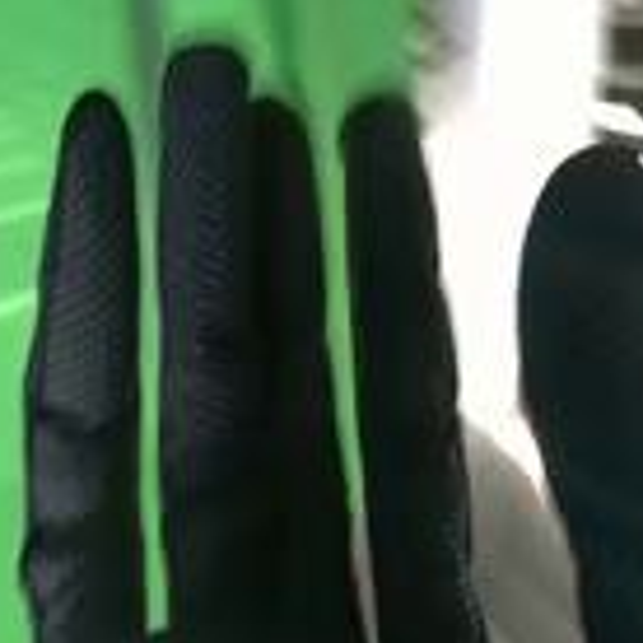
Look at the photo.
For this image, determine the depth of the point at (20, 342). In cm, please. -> 107.2 cm, roughly.
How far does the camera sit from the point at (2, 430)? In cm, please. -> I'd say 108.2 cm.
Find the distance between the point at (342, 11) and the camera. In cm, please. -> I'd say 130.8 cm.
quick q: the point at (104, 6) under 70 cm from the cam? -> No.
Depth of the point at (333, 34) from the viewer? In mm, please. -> I'd say 1307 mm.
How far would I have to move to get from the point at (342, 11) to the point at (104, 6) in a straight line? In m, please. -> Around 0.555 m, point to point.
